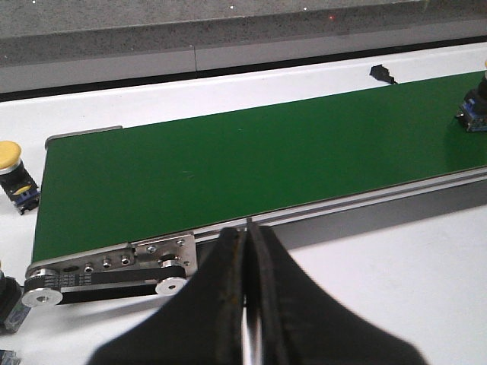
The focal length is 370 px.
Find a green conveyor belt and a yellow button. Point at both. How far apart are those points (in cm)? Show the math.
Green conveyor belt: pixel (122, 185), depth ~ 35.0 cm
Yellow button: pixel (9, 148), depth ~ 37.7 cm
Offset in the image plane ~ 12.7 cm
Depth offset = 37.7 - 35.0 = 2.7 cm
Distance = sqrt(offset in the image plane**2 + depth offset**2) = sqrt(12.7**2 + 2.7**2) = 13.0 cm
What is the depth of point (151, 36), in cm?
52.6
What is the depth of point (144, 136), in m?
0.40
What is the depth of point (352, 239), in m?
0.39
